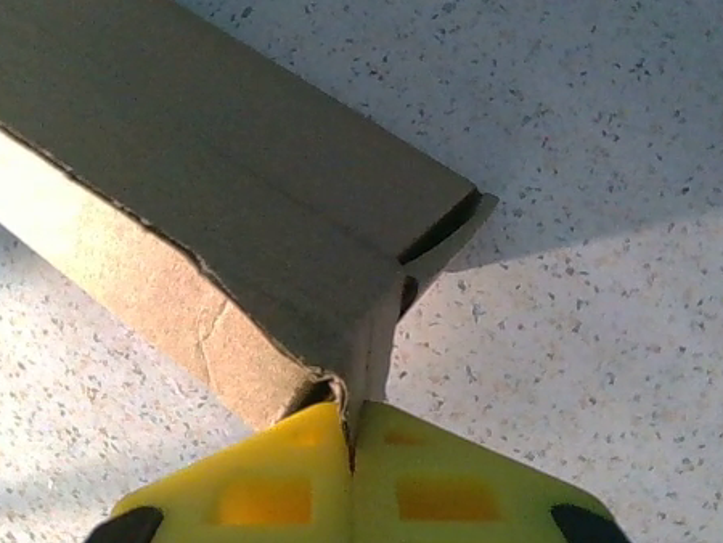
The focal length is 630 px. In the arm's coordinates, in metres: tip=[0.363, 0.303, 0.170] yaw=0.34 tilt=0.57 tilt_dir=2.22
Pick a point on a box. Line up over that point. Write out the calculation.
Box: at (233, 211)
Going straight down, the gripper lands at: (429, 323)
Error right in the picture ≈ -0.027 m
Error up in the picture ≈ 0.036 m
Picture right, in the arm's axes = (cos(yaw), sin(yaw)) = (cos(0.34), sin(0.34)) = (0.943, 0.333)
Picture up, in the arm's axes = (-sin(yaw), cos(yaw)) = (-0.333, 0.943)
Move = error right × picture right + error up × picture up = -0.027 × (0.943, 0.333) + 0.036 × (-0.333, 0.943) = (-0.037, 0.025) m
New position = tip + move = (0.363, 0.303) + (-0.037, 0.025) = (0.326, 0.328) m
Distance to move = √((-0.037)² + 0.025²) = 0.045 m
Lined up before the move (within 0.02 m)? 0.045 ≥ 0.02, so no
